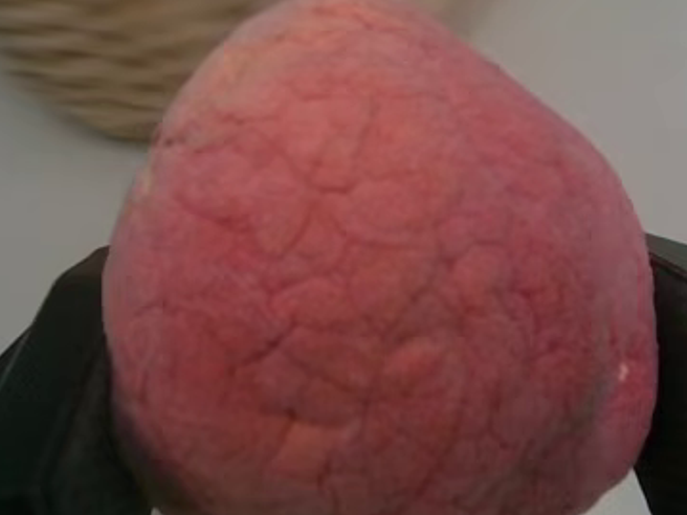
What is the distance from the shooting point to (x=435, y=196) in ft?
0.203

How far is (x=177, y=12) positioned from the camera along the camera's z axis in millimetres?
181

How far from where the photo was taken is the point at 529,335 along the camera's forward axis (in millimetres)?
63

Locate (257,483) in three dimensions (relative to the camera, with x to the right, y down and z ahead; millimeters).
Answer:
(-7, 18, 63)

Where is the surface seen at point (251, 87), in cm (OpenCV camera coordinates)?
(-0.8, -1.5, 6.6)

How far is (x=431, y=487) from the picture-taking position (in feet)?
0.207

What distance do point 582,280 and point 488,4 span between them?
0.634ft

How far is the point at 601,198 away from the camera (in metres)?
0.070

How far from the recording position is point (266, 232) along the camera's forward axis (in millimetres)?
61

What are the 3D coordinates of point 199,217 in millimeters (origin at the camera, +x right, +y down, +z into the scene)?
(-12, -3, 63)

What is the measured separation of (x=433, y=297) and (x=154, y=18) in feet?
0.481

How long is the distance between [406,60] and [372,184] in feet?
0.046

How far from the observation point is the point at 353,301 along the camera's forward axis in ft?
0.197

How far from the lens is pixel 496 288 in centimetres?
6.2

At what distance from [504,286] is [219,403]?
2.5 centimetres

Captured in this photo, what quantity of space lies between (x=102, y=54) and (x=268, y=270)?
0.156 m

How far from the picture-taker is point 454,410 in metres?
0.062

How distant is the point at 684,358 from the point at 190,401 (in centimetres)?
4.6
